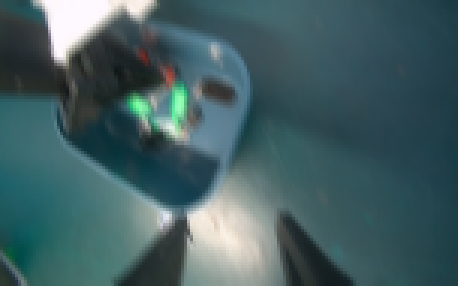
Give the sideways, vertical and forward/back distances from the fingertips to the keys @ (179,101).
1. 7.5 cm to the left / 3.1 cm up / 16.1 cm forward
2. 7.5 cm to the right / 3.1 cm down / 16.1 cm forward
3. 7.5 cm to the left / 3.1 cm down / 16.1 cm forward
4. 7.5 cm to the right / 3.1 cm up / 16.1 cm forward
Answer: 1.
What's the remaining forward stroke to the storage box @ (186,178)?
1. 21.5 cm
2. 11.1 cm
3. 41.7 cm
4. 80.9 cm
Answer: 2.
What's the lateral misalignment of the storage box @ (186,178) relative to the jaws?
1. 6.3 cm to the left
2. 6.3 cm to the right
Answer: 1.
